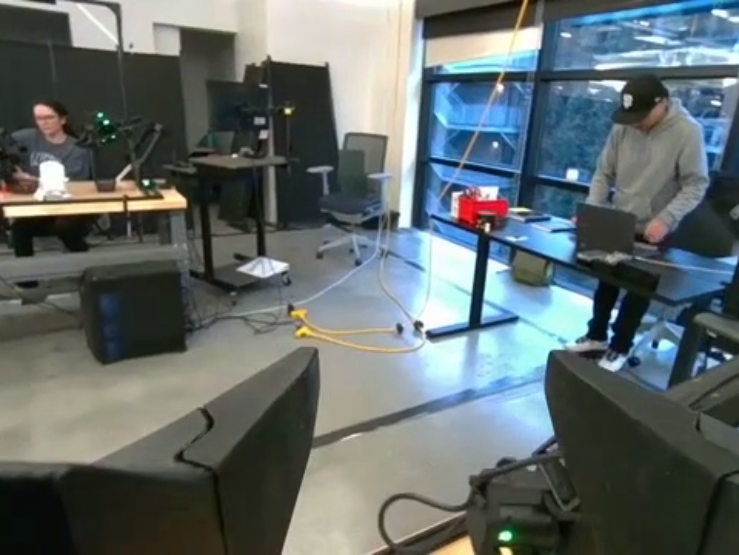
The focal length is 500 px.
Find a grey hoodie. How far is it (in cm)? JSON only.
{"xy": [652, 164], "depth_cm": 231.5}
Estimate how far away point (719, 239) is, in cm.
290.6
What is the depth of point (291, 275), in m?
4.141
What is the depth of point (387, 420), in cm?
236.4
